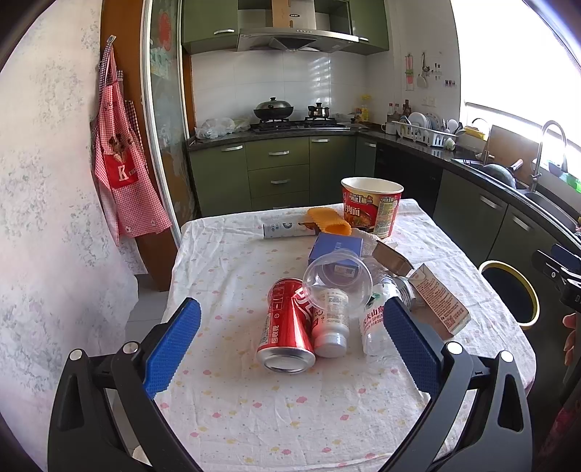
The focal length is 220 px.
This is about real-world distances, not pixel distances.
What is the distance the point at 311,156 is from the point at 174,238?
43.80 inches

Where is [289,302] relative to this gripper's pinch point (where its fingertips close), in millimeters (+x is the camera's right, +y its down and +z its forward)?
(3, 35, 112)

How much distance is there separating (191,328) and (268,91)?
2.088 m

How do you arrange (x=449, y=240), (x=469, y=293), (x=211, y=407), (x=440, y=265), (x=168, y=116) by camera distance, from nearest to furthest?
(x=211, y=407) < (x=469, y=293) < (x=440, y=265) < (x=449, y=240) < (x=168, y=116)

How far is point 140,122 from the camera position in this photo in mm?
705

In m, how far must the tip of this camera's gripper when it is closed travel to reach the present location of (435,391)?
0.097

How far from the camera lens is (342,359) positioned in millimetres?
242

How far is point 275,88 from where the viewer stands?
5.470 ft

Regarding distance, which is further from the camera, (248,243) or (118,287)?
(118,287)

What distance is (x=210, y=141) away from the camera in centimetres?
135.1

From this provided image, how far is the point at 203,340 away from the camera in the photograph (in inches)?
10.56

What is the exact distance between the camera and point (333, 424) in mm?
173

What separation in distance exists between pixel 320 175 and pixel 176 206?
1.085m

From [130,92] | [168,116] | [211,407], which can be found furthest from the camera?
[168,116]

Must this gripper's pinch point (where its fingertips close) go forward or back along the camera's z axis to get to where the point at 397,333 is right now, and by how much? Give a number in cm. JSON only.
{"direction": "back", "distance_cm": 4.2}

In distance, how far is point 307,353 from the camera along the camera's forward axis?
0.206 meters

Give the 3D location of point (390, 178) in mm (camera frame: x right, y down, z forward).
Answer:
(663, -393, 1296)

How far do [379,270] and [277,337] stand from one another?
17.8 centimetres

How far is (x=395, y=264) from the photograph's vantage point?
0.314 meters

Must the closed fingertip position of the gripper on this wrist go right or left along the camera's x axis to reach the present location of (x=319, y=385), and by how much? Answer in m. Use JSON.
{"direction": "right", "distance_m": 0.036}

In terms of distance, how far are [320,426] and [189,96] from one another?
2.145 meters

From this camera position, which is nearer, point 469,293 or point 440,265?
point 469,293

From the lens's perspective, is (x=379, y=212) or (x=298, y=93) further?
(x=298, y=93)

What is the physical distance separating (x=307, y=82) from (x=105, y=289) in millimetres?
2161

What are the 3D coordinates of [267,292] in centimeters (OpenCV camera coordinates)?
(-3.3, 8.3, 34.6)

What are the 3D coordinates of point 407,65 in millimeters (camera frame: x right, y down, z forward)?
(1032, -1504, 1264)

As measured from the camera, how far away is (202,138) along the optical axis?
4.892 ft
